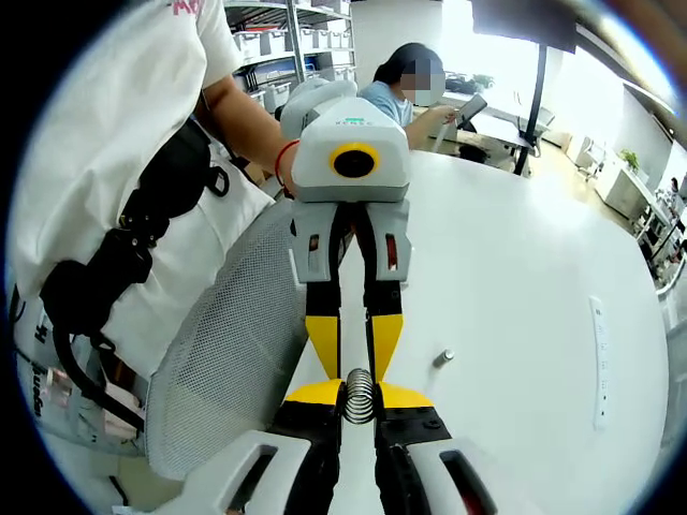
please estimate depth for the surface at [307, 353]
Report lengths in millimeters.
Depth: 319 mm.
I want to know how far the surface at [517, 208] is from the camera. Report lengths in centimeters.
Around 47.2 cm.
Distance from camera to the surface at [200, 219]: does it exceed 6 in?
yes
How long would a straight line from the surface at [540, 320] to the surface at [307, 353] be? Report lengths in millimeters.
Best guess: 409 mm.
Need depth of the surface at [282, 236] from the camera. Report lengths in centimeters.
I'd estimate 32.7 cm.
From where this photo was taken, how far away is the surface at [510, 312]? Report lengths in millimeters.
Around 324 mm.
